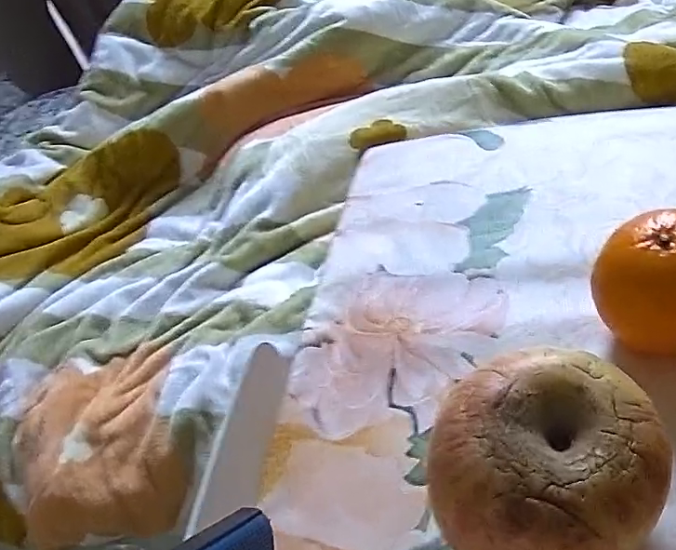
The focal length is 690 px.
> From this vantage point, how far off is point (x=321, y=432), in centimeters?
Roughly 26.3 centimeters
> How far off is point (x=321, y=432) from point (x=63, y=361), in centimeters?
Roughly 53.1 centimeters
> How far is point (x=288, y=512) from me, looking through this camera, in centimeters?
Roughly 23.9 centimeters
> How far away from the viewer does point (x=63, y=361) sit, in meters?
Roughly 0.705 meters
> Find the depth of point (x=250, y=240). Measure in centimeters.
Roughly 72.9 centimeters
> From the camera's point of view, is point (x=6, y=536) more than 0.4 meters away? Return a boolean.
True
